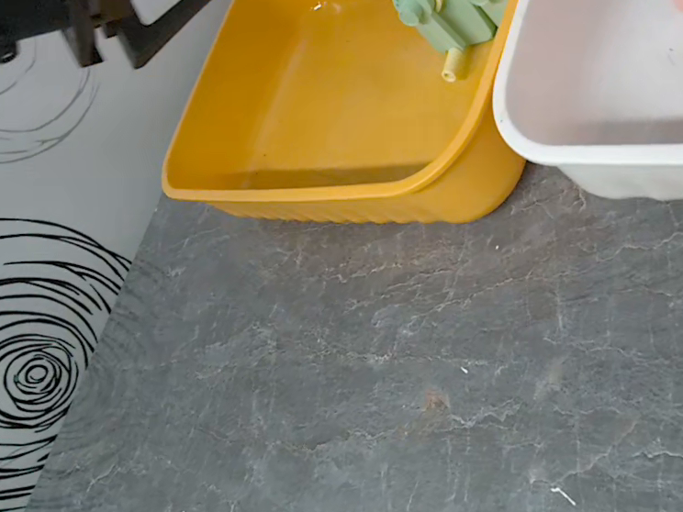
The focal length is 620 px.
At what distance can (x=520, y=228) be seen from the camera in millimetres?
352

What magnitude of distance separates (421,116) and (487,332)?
0.586 feet

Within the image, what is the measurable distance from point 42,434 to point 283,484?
45.0cm

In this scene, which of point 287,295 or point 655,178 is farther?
point 287,295

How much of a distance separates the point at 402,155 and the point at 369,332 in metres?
0.125

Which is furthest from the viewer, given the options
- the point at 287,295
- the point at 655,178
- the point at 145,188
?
the point at 145,188

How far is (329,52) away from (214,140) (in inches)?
5.00

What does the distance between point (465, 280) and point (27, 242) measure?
0.553 meters

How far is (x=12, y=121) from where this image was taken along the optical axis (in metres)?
0.741

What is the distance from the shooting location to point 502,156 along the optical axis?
0.333 m

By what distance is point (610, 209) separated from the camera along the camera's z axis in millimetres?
310

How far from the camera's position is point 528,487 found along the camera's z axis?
28.6 cm

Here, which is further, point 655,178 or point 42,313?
point 42,313

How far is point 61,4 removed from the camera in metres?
0.335

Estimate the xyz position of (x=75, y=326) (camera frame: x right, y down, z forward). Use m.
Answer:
(-0.287, 0.077, 0.784)

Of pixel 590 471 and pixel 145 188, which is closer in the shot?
pixel 590 471

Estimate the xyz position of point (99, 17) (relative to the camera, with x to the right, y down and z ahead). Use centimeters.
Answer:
(-11.3, -10.9, 34.6)

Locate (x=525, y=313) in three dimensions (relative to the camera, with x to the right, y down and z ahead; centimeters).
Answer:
(10.3, 3.0, 32.6)

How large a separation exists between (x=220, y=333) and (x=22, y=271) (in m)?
0.308

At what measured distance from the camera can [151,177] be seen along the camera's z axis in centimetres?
82.2

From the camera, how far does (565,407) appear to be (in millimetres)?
287

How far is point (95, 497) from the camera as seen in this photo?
0.596m

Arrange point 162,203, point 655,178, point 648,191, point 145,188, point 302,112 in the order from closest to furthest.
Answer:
point 655,178 → point 648,191 → point 302,112 → point 162,203 → point 145,188
